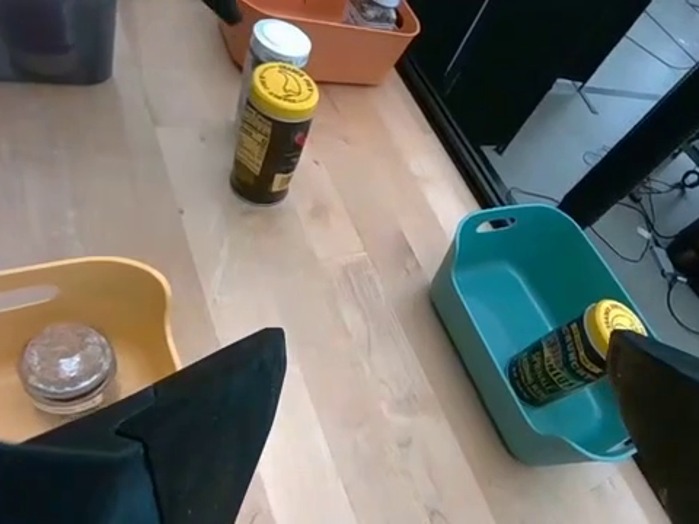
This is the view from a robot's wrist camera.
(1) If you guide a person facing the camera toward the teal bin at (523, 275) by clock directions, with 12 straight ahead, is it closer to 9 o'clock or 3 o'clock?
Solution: 9 o'clock
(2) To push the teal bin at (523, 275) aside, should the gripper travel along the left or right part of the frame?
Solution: Right
